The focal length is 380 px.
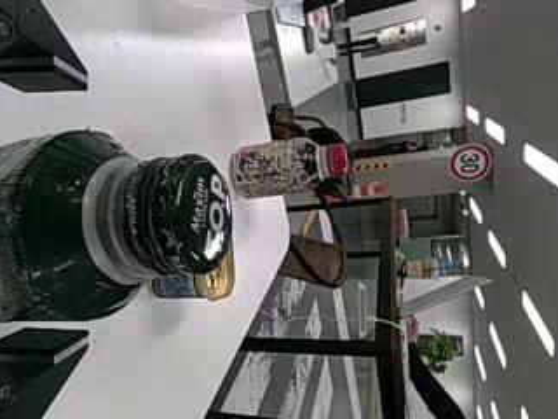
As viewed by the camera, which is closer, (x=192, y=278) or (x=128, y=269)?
(x=128, y=269)

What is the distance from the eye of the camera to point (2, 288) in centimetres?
10.8

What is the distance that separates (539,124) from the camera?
4.68 meters

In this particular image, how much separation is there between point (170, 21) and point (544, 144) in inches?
211.48

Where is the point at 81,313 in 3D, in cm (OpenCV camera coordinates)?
(-6.3, 3.3, 11.7)

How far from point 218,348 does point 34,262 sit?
325 mm

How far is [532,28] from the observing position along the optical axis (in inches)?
182.31

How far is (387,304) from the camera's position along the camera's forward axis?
3.638 feet

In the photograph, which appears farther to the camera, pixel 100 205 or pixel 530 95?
pixel 530 95

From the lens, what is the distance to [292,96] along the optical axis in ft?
4.01

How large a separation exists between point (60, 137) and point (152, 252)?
0.166 feet

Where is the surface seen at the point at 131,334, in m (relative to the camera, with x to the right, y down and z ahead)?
(-0.109, 0.092, 0.274)

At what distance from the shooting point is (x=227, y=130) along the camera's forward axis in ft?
1.50

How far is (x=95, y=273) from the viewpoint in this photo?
0.364 ft

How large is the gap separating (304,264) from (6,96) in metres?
1.14

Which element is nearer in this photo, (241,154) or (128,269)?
(128,269)

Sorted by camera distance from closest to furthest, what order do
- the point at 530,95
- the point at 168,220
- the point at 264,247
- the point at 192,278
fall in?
the point at 168,220
the point at 192,278
the point at 264,247
the point at 530,95

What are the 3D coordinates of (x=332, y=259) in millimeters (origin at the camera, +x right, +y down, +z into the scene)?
(220, 208, 1600)

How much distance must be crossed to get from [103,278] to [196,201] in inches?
1.52

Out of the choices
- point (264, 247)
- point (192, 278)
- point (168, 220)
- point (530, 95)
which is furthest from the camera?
point (530, 95)

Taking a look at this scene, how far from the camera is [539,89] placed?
15.033 feet

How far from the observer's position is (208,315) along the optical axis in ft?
1.26

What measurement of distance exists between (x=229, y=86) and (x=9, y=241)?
1.334 ft
